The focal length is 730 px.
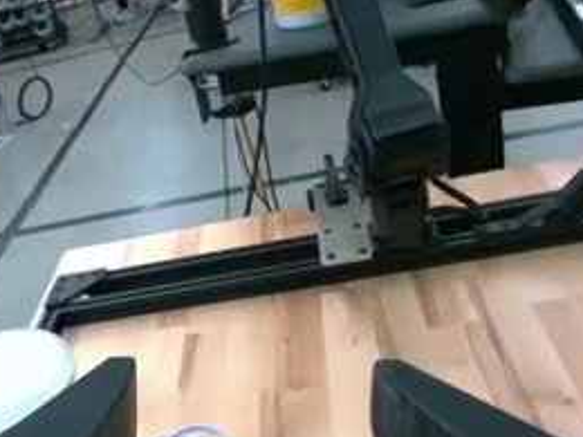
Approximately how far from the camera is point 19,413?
0.37 meters

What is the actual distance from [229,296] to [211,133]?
301.2 cm

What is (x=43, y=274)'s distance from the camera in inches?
106.44

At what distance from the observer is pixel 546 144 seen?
252.3 centimetres

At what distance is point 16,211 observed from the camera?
3.29 metres

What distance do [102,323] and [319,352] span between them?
239mm

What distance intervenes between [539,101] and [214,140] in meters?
2.73

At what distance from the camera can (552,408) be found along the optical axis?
0.53 m

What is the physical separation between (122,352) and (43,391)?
301mm

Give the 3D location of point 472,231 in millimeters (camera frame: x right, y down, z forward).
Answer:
(170, 14, 730)

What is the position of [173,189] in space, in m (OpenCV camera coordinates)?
(-0.526, -0.127, 3.180)

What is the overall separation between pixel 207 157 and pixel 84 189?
0.60 m

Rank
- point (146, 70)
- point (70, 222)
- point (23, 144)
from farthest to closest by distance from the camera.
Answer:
point (146, 70) > point (23, 144) > point (70, 222)

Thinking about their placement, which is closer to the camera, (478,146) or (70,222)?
(478,146)

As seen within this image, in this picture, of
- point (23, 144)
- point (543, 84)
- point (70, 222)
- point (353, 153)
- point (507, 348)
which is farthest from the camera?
point (23, 144)

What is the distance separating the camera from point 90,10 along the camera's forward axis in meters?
5.88

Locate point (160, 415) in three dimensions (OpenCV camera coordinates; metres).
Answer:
(-0.110, 0.165, 0.591)

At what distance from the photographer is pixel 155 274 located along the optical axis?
0.78 meters

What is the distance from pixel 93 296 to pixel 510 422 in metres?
0.71

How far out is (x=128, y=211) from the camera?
3.05m

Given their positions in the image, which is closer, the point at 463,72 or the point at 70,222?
the point at 463,72

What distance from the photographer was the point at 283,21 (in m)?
1.07
